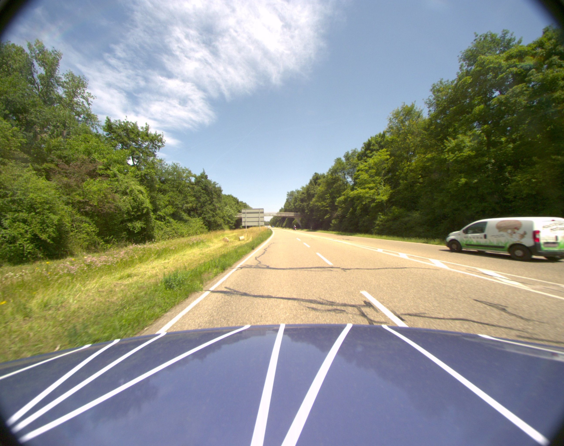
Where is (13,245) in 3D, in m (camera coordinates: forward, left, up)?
(9.59, 13.07, -0.97)

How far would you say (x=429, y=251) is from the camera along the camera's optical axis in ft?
36.5

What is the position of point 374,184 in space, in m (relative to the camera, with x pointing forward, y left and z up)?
(26.64, -12.33, 5.38)

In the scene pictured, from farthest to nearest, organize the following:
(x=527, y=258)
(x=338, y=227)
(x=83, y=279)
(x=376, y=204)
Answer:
(x=338, y=227) → (x=376, y=204) → (x=527, y=258) → (x=83, y=279)

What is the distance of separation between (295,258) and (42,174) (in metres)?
19.1

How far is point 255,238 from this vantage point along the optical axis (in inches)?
836

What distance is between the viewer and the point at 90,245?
44.1 feet

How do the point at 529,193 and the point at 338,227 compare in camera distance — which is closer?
the point at 529,193

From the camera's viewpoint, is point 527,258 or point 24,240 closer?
point 527,258

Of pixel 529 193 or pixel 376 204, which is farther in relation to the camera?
pixel 376 204

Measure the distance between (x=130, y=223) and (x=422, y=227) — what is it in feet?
94.3

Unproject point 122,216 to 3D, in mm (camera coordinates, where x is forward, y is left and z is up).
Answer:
(17208, 13965, 721)

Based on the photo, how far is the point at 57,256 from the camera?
1098 cm

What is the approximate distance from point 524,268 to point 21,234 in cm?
2097

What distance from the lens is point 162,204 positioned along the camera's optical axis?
27.9 m

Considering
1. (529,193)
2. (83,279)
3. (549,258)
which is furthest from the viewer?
(529,193)

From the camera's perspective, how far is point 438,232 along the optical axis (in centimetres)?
1865

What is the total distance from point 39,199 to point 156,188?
19.3m

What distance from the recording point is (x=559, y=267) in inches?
269

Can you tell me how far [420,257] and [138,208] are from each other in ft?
73.9

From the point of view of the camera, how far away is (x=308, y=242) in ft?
58.9

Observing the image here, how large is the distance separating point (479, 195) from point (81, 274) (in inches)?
908

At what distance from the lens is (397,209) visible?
2365 cm
